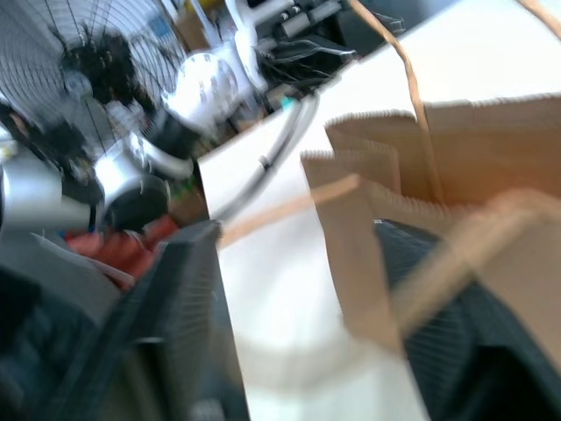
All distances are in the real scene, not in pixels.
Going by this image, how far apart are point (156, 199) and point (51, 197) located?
0.09m

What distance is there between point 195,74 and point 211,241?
0.844 ft

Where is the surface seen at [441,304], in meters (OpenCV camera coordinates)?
(0.032, 0.018, 0.066)

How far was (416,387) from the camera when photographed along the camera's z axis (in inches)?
2.94

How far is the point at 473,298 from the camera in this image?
65mm

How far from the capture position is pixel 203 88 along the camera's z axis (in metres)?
0.31

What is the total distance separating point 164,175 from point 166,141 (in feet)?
0.12

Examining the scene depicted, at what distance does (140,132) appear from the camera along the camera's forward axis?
34.6cm

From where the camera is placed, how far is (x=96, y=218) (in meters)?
0.34

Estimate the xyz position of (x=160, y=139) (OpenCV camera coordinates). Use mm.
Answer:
(-110, -68, 332)

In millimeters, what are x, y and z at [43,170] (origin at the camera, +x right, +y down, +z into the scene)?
(-212, -36, 313)

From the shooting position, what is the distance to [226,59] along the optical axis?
29.3cm

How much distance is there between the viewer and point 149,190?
0.34m

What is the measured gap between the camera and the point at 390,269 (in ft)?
0.29

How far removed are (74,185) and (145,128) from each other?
8.7 cm

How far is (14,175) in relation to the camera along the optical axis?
0.958 ft
